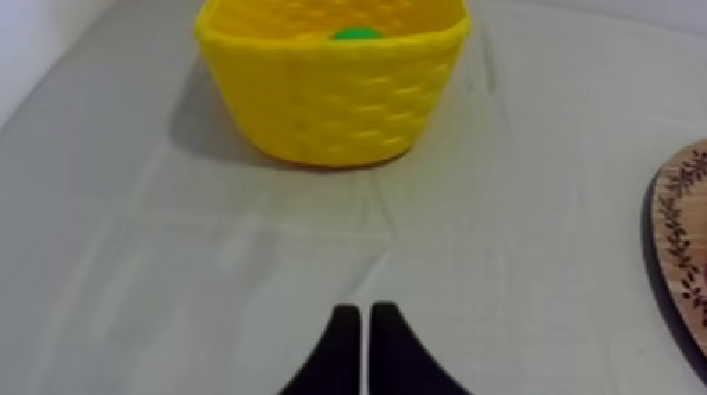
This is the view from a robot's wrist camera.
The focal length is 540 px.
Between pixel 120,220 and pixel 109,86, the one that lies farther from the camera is pixel 109,86.
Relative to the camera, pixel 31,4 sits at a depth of 49 centimetres.
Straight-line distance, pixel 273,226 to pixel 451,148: 16 centimetres.
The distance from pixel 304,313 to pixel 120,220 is 17 centimetres.
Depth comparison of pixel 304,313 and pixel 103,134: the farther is pixel 103,134.
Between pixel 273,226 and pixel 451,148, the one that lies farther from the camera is pixel 451,148.
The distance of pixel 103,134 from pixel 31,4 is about 20 centimetres.
